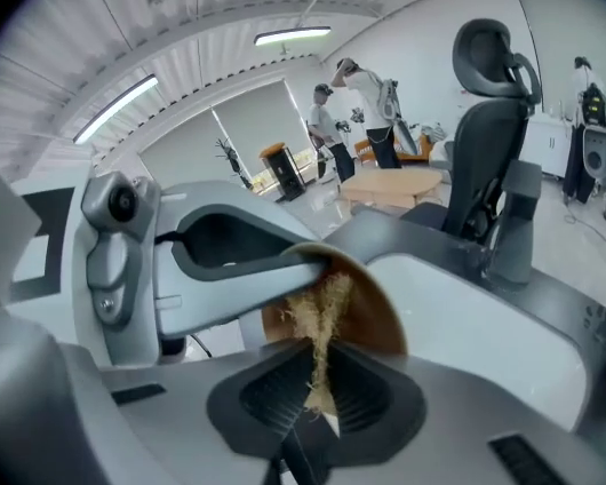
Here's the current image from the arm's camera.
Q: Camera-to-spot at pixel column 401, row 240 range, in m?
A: 0.36
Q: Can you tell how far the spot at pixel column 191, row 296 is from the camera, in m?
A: 0.08
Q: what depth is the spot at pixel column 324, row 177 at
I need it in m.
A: 3.52
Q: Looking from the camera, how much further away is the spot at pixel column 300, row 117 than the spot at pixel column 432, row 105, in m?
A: 1.49
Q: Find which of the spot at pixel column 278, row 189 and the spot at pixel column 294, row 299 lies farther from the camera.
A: spot at pixel column 278, row 189
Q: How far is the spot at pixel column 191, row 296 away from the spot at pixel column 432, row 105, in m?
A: 3.64
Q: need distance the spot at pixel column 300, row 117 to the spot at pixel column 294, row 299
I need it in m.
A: 4.37
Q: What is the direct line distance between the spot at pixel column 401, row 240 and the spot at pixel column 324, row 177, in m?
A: 3.45
